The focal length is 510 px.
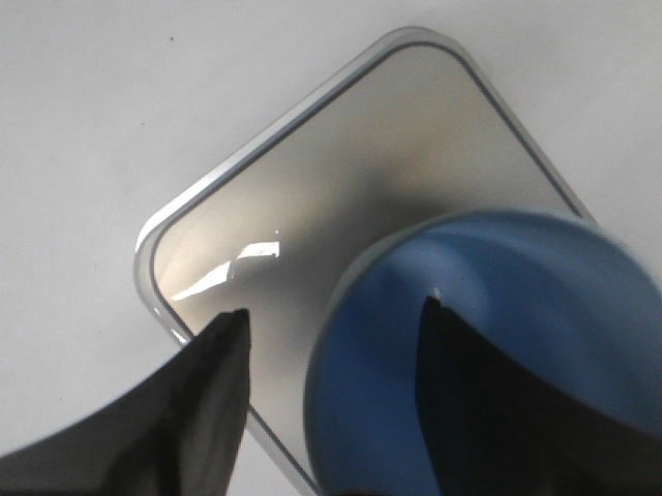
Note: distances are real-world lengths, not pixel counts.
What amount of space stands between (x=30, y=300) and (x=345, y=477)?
5.57 inches

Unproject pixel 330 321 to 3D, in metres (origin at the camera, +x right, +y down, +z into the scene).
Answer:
(0.000, 0.033, 0.174)

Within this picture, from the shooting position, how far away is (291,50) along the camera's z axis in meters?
0.20

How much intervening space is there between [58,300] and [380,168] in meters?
0.14

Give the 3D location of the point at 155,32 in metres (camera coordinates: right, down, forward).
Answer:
(-0.070, -0.076, 0.202)

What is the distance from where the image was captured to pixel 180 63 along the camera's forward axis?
0.666ft

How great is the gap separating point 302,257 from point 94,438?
10.9 centimetres

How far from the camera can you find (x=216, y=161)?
0.20 metres

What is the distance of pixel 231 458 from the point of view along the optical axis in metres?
0.11

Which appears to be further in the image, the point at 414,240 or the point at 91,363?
the point at 91,363

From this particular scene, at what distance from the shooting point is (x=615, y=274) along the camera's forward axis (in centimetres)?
17.4

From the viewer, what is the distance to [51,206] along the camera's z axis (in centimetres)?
20.4

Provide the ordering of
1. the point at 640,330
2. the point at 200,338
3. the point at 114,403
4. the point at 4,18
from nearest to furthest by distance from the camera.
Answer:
1. the point at 114,403
2. the point at 200,338
3. the point at 640,330
4. the point at 4,18

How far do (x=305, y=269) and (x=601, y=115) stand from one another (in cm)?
13.9

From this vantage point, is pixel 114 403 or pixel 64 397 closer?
pixel 114 403

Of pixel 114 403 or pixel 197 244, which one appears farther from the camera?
pixel 197 244

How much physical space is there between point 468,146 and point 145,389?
130mm

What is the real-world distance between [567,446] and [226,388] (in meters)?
0.06

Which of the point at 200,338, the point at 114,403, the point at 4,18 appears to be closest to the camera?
the point at 114,403

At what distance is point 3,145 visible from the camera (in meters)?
0.20

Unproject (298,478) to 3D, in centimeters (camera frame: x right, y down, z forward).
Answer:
(-1.4, 10.5, 21.2)

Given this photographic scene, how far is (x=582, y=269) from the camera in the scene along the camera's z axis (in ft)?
0.57

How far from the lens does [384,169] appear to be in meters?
0.17
